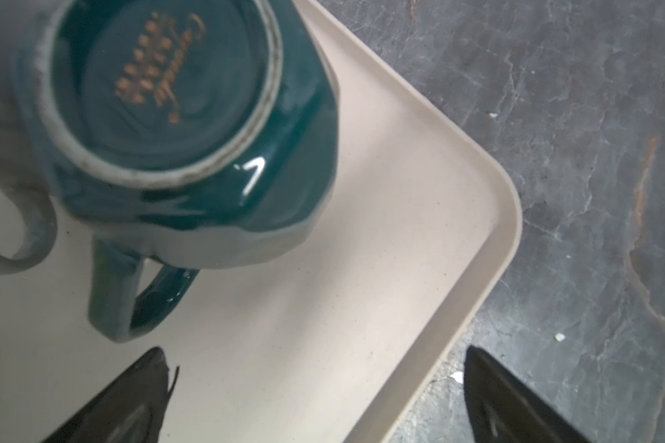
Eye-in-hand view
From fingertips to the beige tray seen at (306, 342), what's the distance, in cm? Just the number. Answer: 7.1
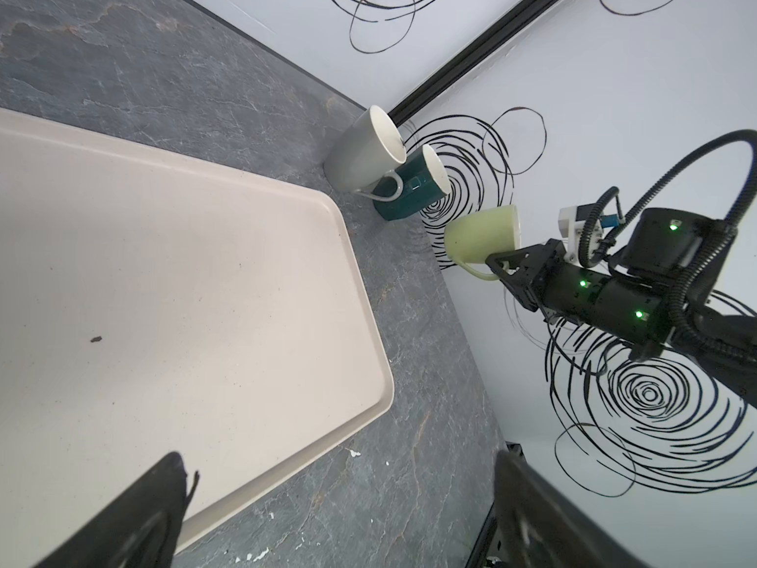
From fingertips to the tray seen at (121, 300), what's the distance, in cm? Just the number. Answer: 20.6
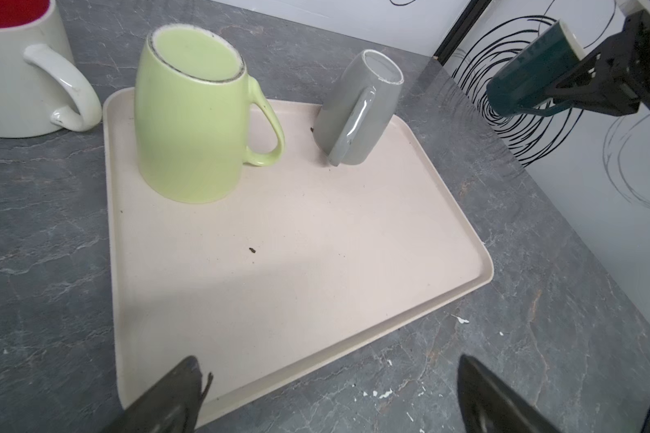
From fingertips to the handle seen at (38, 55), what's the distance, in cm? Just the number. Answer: 24.3
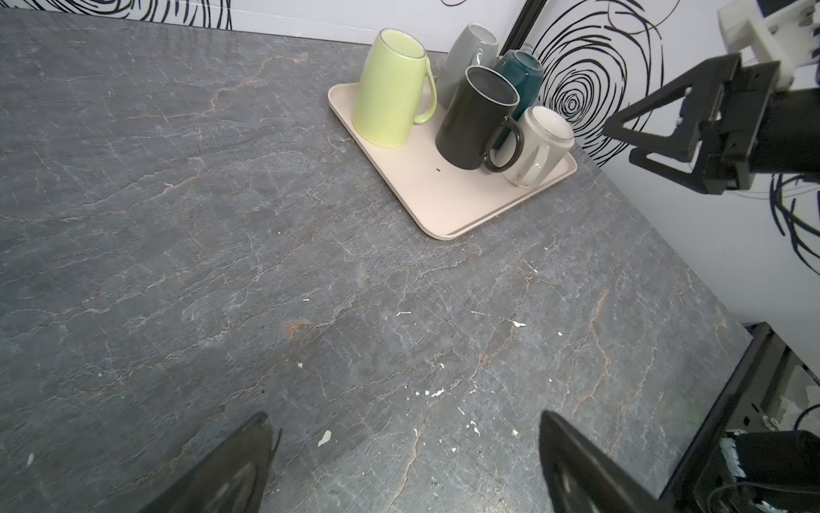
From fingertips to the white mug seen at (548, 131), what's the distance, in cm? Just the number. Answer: 41.2
